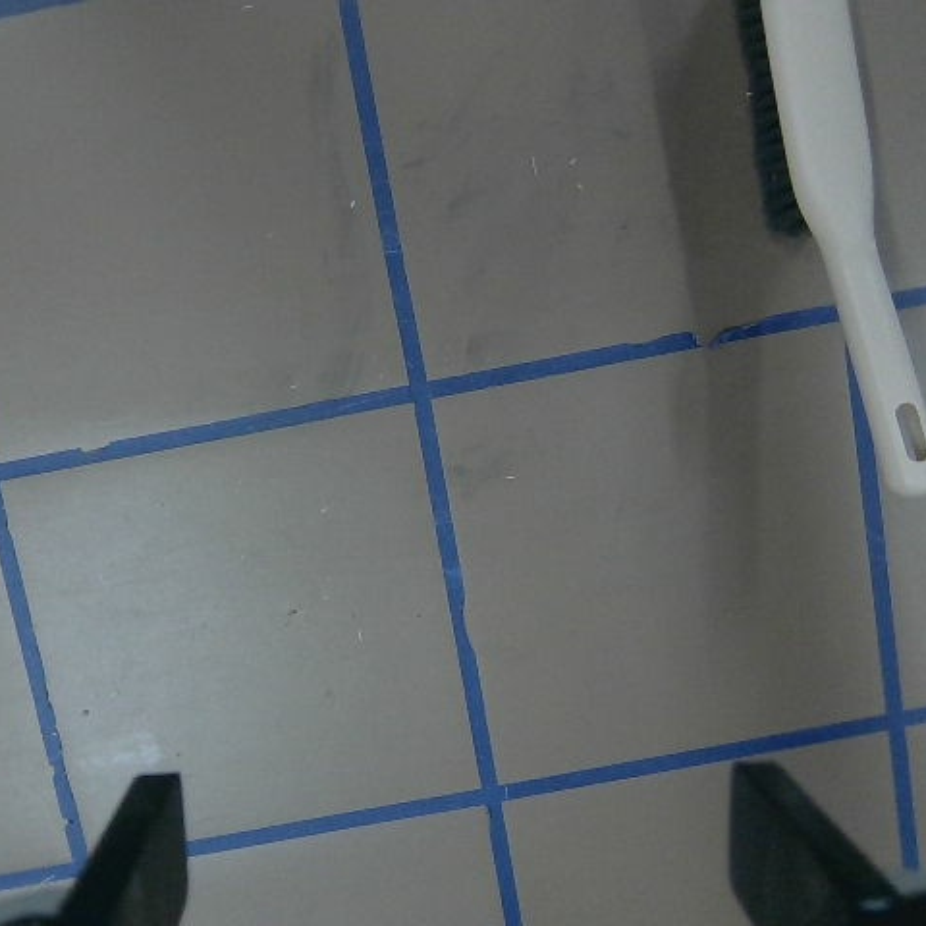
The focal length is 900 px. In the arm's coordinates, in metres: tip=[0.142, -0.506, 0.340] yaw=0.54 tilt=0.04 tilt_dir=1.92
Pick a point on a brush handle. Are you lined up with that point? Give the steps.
Brush handle: at (909, 462)
Going straight down, the gripper lands at: (406, 531)
Offset right in the image ≈ 0.229 m
Offset up in the image ≈ 0.039 m
Image right, in the arm's axes = (cos(yaw), sin(yaw)) = (cos(0.54), sin(0.54)) = (0.858, 0.514)
Image up, in the arm's axes = (-sin(yaw), cos(yaw)) = (-0.514, 0.858)
Move = offset right × image right + offset up × image up = 0.229 × (0.858, 0.514) + 0.039 × (-0.514, 0.858) = (0.176, 0.151) m
Target = tip + move = (0.142, -0.506) + (0.176, 0.151) = (0.318, -0.355) m
Length of the move = √(0.176² + 0.151²) = 0.232 m
Lined up (within 0.02 m)? 0.232 ≥ 0.02, so no
